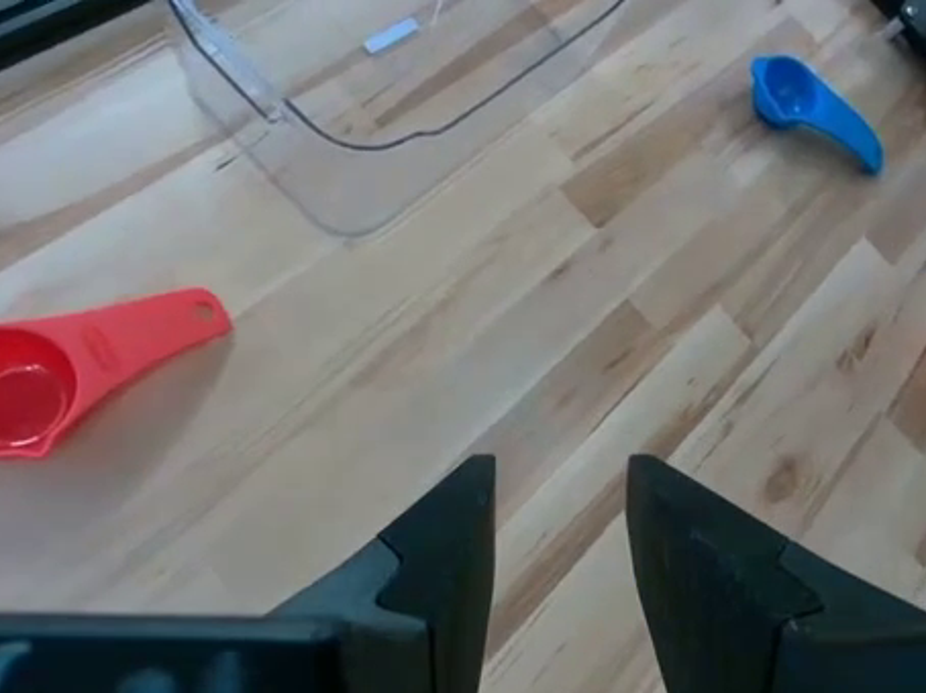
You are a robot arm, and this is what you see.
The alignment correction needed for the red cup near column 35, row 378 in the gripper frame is 23.5 centimetres left and 5.2 centimetres down.
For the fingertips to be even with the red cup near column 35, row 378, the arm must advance 19.2 centimetres.
